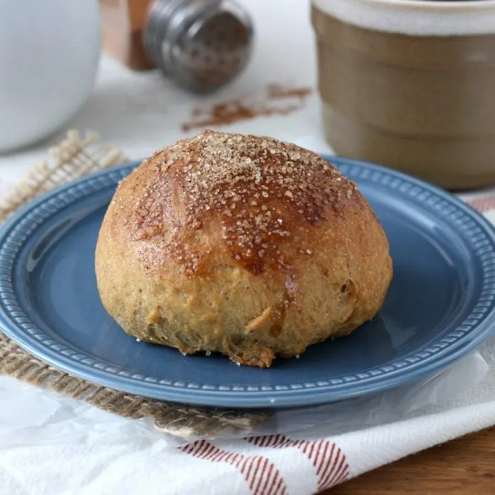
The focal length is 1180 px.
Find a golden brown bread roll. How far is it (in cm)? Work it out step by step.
Pixel: (240, 249)
Edge pixels: (97, 243), (390, 259)
Apparent span = √((390 − 97)² + (259 − 243)²) = 293 px
Physical span ≈ 9.3 cm
Depth = focal length × physical span / apparent span = 1180 × 9.3 / 293 = 37.5 cm
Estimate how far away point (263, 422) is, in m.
0.36
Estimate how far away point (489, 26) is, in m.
0.47
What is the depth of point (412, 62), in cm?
48.3
